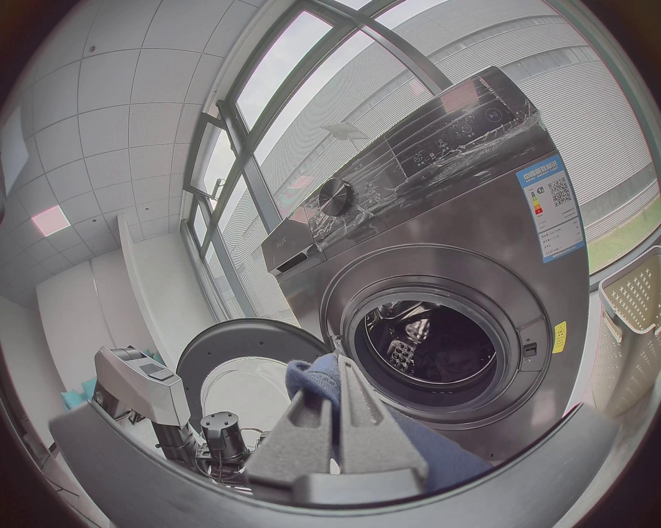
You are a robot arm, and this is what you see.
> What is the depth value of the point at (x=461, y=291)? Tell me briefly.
21.4 cm, roughly.
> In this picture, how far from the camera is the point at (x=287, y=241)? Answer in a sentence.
Its depth is about 38.4 cm.
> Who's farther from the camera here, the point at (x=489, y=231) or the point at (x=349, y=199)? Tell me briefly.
Looks like the point at (x=349, y=199).
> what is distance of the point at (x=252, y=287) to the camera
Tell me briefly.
Depth: 231.8 cm.
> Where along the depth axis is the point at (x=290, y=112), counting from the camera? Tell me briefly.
Roughly 114.6 cm.
